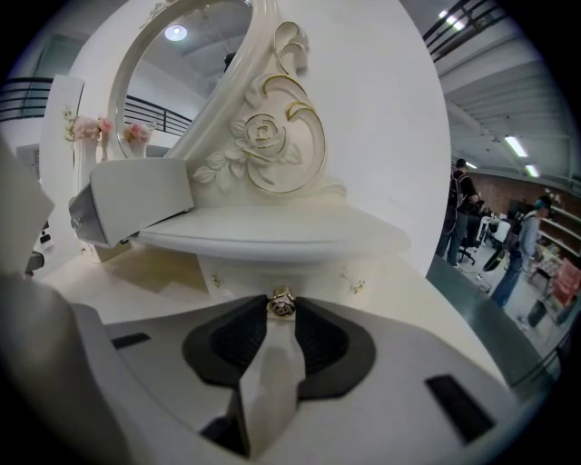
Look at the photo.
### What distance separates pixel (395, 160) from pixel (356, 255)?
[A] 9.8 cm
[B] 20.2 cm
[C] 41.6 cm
B

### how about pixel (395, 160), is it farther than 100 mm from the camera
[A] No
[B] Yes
B

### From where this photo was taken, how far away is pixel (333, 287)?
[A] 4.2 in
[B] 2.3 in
A

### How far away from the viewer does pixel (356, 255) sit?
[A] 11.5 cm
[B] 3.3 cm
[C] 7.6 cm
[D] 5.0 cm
C

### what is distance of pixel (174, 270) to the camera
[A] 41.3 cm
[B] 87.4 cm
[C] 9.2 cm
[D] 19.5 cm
D

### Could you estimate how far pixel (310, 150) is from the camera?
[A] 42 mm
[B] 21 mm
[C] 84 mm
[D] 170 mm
D

